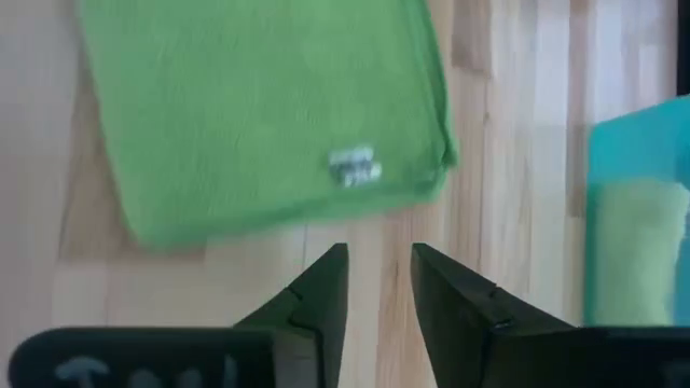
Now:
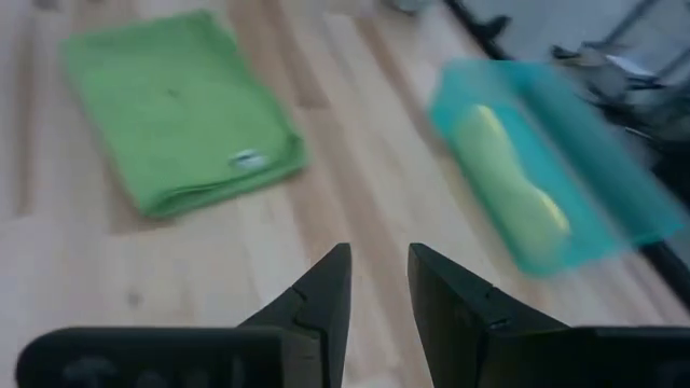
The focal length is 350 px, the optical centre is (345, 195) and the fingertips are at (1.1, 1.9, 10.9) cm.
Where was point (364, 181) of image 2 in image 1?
[486, 237]
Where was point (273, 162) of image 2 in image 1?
[392, 182]
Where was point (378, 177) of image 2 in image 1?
[503, 233]
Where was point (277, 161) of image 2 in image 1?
[399, 183]
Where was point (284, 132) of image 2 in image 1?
[431, 136]
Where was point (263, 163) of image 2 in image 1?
[379, 179]
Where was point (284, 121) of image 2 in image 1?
[443, 116]
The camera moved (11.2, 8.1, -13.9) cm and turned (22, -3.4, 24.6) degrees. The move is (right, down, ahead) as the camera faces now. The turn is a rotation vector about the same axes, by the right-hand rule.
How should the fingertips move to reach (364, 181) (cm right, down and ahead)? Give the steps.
Match in image 1: (486, 237)
Lens distortion: small
Corrected for the turn = (486, 237) rotated by (-22, 3.4, -24.6) degrees = (561, 306)
Parallax in x = 561 - 364 = 197 px
Pixels from centre = 561 - 345 = 216 px
Depth = (focal length * move right - pixels from centre * move ahead) / parallax = (350 * 11.2 - 216 * (-13.9)) / 197 = (3920 - (-3002.4)) / 197 = 6922.4 / 197 = 35.1 cm
Right of the camera = (x - centre x) * depth / focal length = (364 - 345) * 35.1 / 350 = 1.9 cm
Down from the camera = (y - centre y) * depth / focal length = (181 - 195) * 35.1 / 350 = -1.4 cm
Offset = (right, down, depth) - fingertips = (1.9, -1.4, 35.1) - (1.1, 1.9, 10.9) = (0.8, -3.3, 24.2) cm
Between the fingers? no
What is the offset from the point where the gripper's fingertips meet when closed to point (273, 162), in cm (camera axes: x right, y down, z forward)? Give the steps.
Match in image 1: (392, 182)
Lens distortion: small
Corrected for the turn = (392, 182) rotated by (-22, 3.4, -24.6) degrees = (435, 293)
Parallax in x = 435 - 273 = 162 px
Pixels from centre = 435 - 345 = 90 px
Depth = (focal length * move right - pixels from centre * move ahead) / parallax = (350 * 11.2 - 90 * (-13.9)) / 162 = (3920 - (-1251)) / 162 = 5171 / 162 = 31.9 cm
Right of the camera = (x - centre x) * depth / focal length = (273 - 345) * 31.9 / 350 = -6.6 cm
Down from the camera = (y - centre y) * depth / focal length = (162 - 195) * 31.9 / 350 = -3.0 cm
Offset = (right, down, depth) - fingertips = (-6.6, -3.0, 31.9) - (1.1, 1.9, 10.9) = (-7.7, -4.9, 21.0) cm
Between the fingers? no
